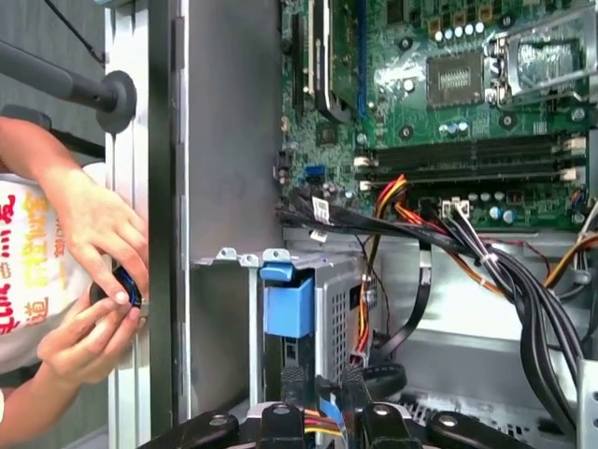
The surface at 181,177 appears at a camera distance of 22.1 centimeters.
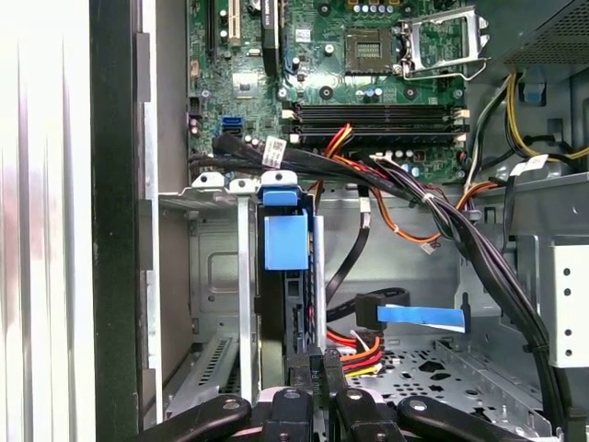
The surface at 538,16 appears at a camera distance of 24.3 centimeters.
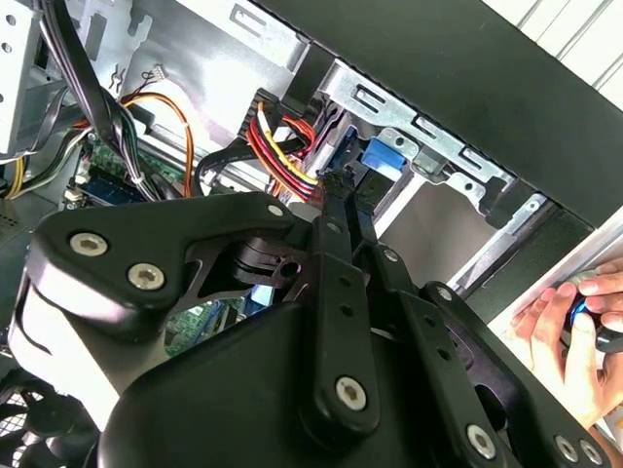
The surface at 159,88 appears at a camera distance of 29.7 centimeters.
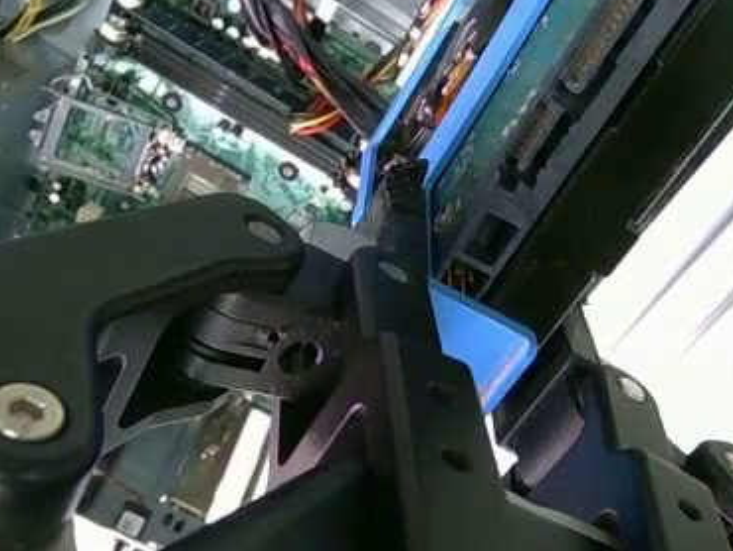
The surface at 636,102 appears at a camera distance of 11.7 centimeters.
